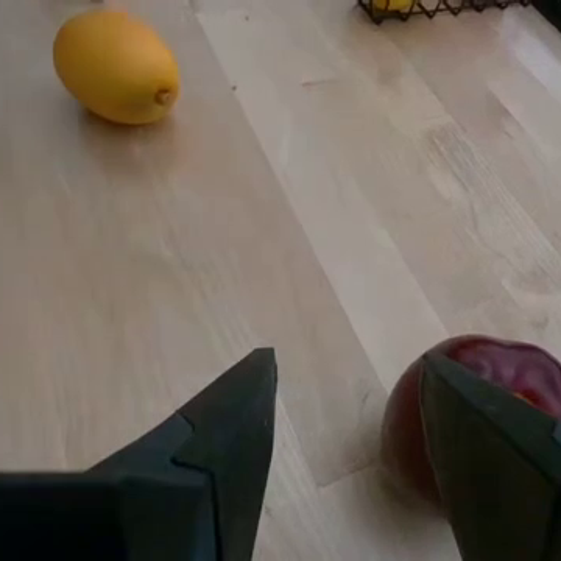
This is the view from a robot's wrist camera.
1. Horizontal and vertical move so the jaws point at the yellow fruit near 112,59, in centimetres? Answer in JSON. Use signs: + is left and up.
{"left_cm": 11.5, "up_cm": 7.3}
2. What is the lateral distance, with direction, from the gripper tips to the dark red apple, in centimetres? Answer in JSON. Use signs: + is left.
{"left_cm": -6.0}
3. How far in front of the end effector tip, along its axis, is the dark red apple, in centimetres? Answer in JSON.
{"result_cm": 5.5}
